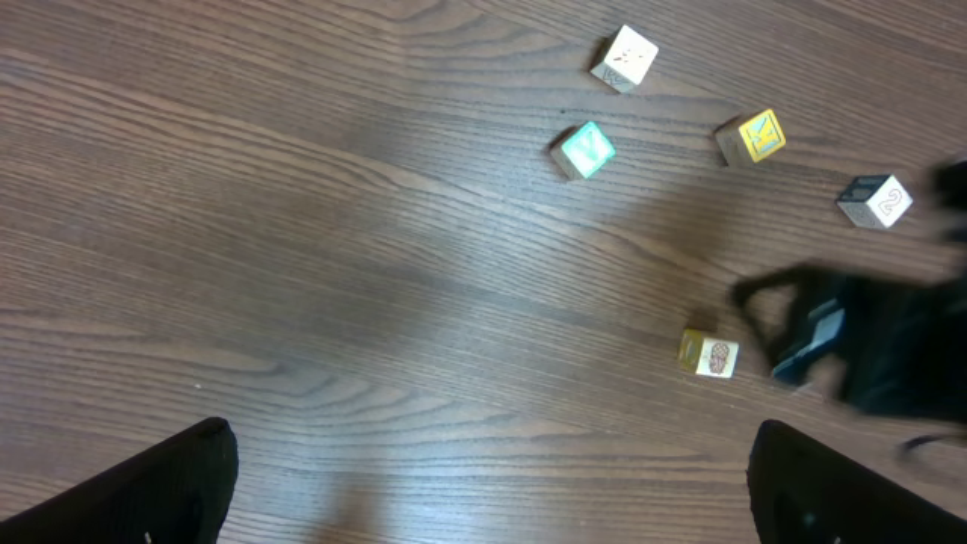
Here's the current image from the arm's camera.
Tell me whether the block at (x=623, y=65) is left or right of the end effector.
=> From what I can see, right.
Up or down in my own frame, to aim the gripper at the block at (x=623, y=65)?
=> Move the gripper up.
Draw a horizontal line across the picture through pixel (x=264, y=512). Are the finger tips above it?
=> Yes.
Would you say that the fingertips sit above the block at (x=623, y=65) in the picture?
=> No.
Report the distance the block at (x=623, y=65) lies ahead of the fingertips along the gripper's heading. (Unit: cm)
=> 29.5 cm more.
